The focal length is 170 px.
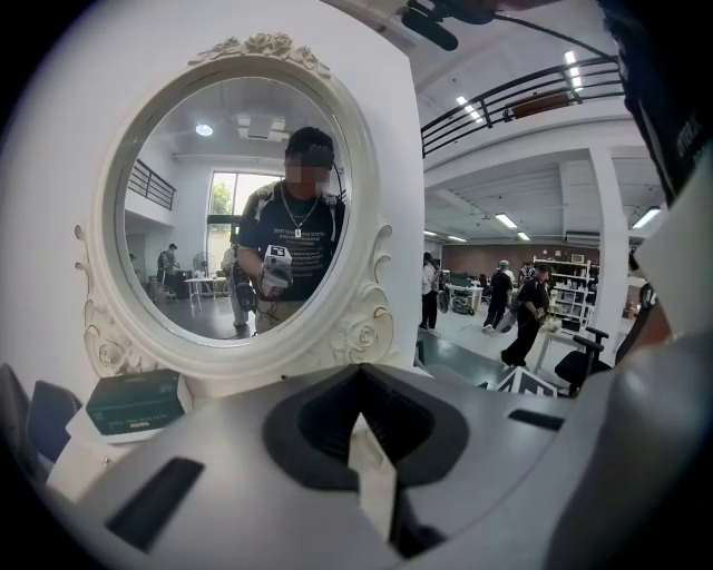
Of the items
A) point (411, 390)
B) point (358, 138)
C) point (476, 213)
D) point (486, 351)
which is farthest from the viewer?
point (476, 213)

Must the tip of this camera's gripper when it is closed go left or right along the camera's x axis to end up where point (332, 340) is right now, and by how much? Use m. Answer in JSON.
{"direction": "left", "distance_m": 0.058}

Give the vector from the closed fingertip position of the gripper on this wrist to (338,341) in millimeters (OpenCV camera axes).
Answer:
(-48, 61, 214)

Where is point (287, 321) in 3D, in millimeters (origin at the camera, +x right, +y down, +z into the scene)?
(-125, 66, 284)

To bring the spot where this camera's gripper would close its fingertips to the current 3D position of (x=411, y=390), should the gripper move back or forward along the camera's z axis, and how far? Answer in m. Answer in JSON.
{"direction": "back", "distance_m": 0.044}

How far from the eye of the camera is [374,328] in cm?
34.9

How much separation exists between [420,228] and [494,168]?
8.146ft

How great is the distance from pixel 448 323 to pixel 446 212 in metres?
2.813

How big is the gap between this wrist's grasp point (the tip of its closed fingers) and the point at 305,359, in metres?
0.232

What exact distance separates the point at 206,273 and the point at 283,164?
24.2 centimetres

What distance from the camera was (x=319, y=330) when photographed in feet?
0.946

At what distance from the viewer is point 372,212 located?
31.2 cm

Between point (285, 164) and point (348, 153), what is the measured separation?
0.407 ft

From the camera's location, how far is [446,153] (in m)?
2.039

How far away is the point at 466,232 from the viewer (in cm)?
491.1

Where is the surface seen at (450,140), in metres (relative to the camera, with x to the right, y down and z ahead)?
(1.580, -2.457, 2.116)

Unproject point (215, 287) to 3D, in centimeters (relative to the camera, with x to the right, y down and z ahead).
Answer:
(-25.1, 0.6, 24.3)

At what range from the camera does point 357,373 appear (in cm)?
9.7

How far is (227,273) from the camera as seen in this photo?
0.819ft

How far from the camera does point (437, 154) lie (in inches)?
86.06

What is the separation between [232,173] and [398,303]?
0.463m

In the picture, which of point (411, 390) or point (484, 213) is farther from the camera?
point (484, 213)

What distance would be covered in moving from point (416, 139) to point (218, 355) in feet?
2.384

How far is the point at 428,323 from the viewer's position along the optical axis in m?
3.418

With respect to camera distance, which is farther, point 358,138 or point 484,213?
point 484,213

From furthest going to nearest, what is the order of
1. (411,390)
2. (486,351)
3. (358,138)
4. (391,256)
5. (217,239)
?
(486,351) > (391,256) > (358,138) > (217,239) > (411,390)

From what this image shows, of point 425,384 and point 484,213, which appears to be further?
point 484,213
